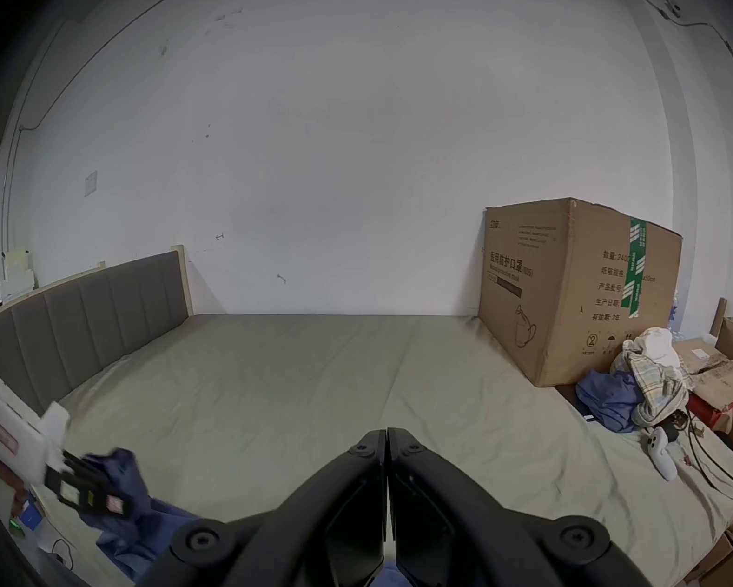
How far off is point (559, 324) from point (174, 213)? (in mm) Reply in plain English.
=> Measured in 3D, the distance from point (174, 213) to point (559, 324) is 1758 millimeters.
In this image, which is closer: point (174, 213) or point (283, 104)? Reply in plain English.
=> In the depth comparison of point (174, 213) and point (283, 104), the closer one is point (283, 104).
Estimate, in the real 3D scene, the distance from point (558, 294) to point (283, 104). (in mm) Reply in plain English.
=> The distance from point (558, 294) to point (283, 104) is 1338 millimeters.
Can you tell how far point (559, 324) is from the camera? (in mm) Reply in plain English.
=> The distance between the lens and point (559, 324) is 535 millimeters.
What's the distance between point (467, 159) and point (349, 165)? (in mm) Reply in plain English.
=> A straight line from point (467, 159) to point (349, 165) would be 515 millimeters long.
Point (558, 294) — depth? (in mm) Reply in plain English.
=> Measured from the camera, point (558, 294) is 530 millimeters away.
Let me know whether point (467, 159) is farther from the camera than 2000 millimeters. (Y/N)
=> N
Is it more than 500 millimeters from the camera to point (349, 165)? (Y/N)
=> Y
